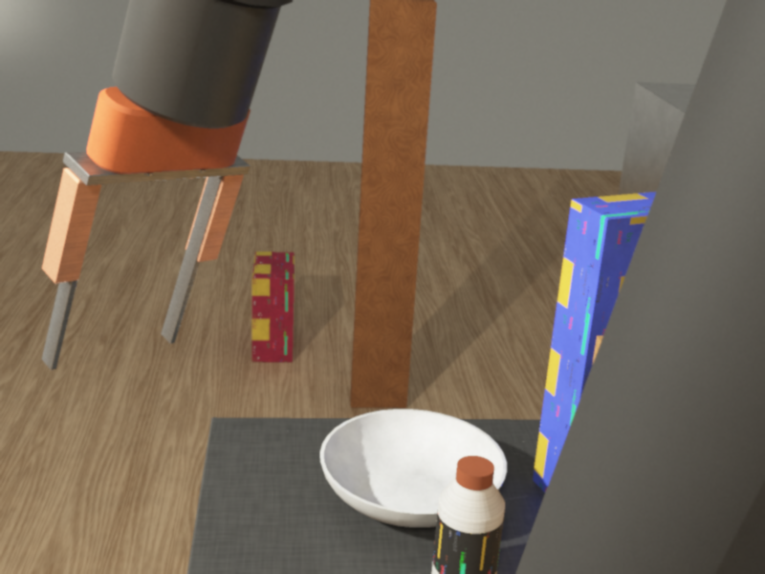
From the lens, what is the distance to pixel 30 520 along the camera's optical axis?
90.60 inches

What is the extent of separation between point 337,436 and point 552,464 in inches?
8.04

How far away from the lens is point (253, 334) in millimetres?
3056

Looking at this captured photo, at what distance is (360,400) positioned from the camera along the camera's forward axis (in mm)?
2857

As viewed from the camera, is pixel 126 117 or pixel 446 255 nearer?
pixel 126 117

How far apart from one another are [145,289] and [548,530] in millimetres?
3451

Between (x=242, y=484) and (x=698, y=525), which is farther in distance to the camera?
(x=242, y=484)

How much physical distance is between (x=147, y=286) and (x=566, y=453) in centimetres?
348.2

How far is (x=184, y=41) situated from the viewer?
17.64 inches

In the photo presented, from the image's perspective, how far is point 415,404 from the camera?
2.911 metres

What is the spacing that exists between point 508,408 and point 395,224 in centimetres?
69.4

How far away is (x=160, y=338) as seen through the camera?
321.8 centimetres

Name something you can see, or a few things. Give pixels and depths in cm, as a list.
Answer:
- bottle (469, 520): 74.9 cm

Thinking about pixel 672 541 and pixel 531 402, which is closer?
pixel 672 541

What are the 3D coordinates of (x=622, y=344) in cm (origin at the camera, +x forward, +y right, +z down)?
(21.7, 5.4, 1.3)

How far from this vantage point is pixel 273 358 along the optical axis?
10.154ft

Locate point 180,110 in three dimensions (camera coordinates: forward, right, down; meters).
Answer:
(0.465, -0.097, -0.085)

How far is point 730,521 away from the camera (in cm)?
20.3
